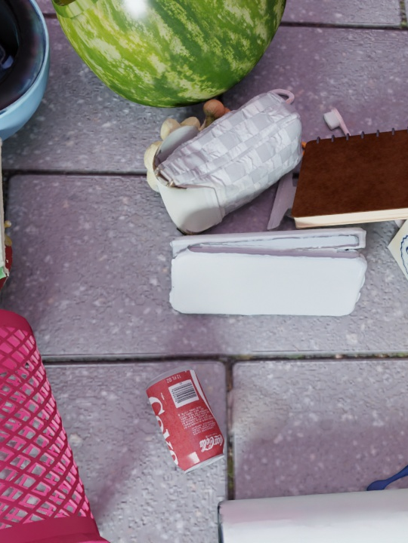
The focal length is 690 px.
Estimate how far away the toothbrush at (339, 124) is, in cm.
83.3
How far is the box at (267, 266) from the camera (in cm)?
73.6
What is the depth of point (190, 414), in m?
0.666
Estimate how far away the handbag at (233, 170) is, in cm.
76.4
